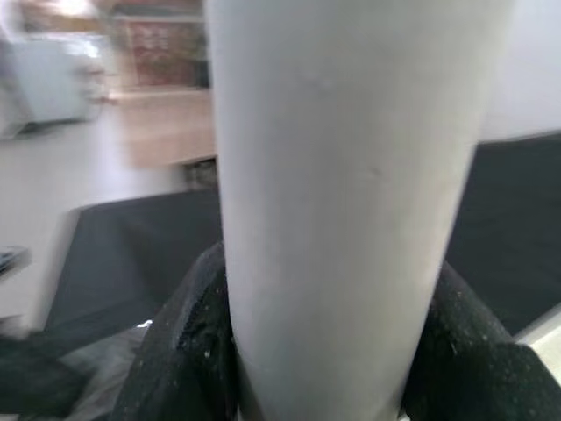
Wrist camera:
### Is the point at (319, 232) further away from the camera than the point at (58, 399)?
Nope.

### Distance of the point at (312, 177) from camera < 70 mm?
Yep.

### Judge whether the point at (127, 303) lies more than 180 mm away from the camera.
Yep.

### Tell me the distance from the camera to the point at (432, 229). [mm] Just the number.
53

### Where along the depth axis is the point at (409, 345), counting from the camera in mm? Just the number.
61

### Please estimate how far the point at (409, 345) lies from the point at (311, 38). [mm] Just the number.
51

